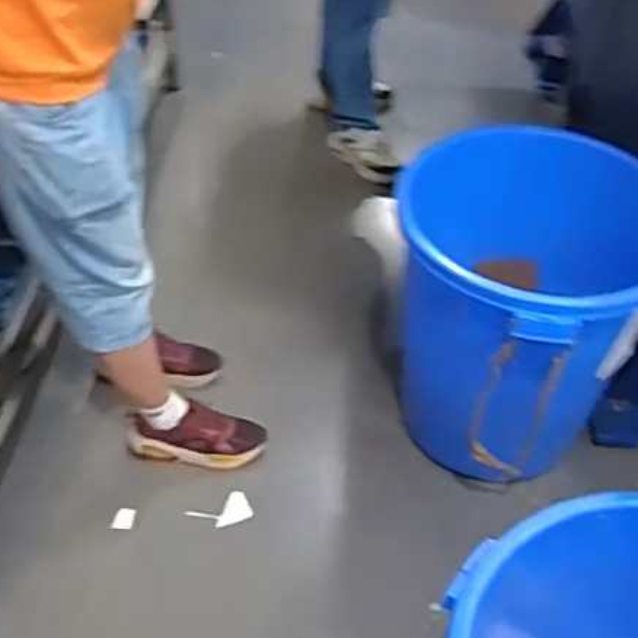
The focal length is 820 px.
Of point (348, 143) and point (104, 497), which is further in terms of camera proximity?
point (348, 143)

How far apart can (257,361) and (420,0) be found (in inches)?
54.31

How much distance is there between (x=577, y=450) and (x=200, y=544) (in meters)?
0.84

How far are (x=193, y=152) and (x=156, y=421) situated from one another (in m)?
1.35

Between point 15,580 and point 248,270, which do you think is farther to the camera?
point 248,270

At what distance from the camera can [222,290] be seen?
2.22 metres

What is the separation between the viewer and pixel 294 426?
1784 millimetres

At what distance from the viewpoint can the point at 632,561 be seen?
1.27 m

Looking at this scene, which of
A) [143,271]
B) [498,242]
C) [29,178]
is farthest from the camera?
[498,242]

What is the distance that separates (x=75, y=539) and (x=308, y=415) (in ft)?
1.81

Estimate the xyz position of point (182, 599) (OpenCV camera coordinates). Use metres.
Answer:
(-0.275, 0.569, 1.599)

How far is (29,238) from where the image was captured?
1.45m

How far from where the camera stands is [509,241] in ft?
5.54

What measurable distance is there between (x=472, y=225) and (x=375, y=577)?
0.75m

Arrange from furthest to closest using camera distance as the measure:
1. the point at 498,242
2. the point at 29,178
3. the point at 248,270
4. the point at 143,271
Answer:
the point at 248,270 > the point at 498,242 > the point at 143,271 > the point at 29,178

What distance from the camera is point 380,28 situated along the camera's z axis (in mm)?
2754

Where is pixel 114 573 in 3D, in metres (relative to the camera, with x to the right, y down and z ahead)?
(-0.413, 0.517, 1.612)

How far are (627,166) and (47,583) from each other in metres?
1.34

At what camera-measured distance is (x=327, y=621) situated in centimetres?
154.3

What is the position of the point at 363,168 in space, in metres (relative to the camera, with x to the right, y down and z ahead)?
(0.134, -0.429, 2.495)

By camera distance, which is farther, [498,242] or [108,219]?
[498,242]

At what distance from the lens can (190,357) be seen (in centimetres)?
194.8

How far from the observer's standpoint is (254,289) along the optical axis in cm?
225.4
